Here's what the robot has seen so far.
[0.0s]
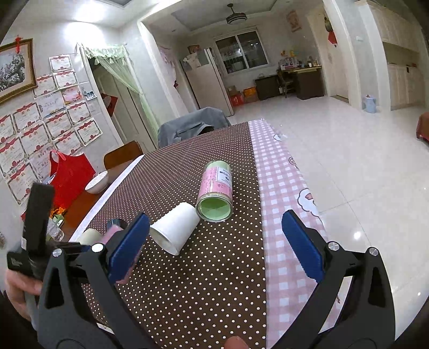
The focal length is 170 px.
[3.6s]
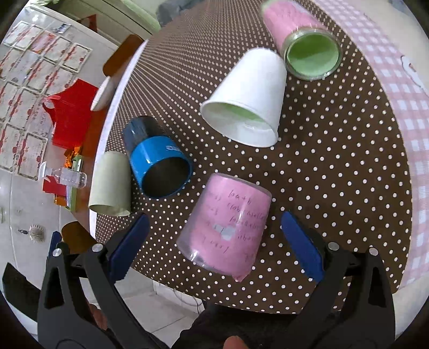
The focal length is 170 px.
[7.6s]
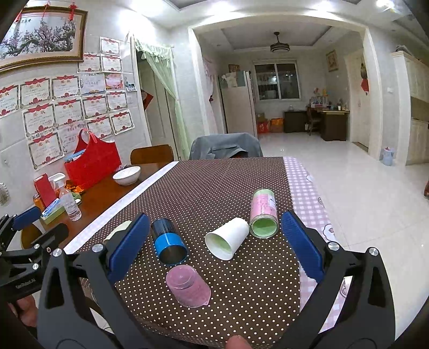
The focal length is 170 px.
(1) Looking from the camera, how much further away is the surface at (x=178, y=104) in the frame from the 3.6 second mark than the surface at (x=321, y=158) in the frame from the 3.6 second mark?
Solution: 126mm
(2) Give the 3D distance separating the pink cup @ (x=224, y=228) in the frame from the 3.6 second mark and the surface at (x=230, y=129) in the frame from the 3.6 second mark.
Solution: 110mm
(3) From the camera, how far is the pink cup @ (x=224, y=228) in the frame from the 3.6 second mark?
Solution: 110mm
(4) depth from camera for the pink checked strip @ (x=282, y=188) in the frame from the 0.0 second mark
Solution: 324mm
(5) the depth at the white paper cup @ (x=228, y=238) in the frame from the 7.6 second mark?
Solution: 305mm
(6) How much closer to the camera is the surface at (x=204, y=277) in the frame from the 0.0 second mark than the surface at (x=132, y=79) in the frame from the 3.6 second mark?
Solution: 219mm
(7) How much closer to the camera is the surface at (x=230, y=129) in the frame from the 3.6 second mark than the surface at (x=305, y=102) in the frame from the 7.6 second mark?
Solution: 3941mm
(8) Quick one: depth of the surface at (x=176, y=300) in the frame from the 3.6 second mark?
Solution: 1117mm
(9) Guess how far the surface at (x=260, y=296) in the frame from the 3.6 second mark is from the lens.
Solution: 129mm
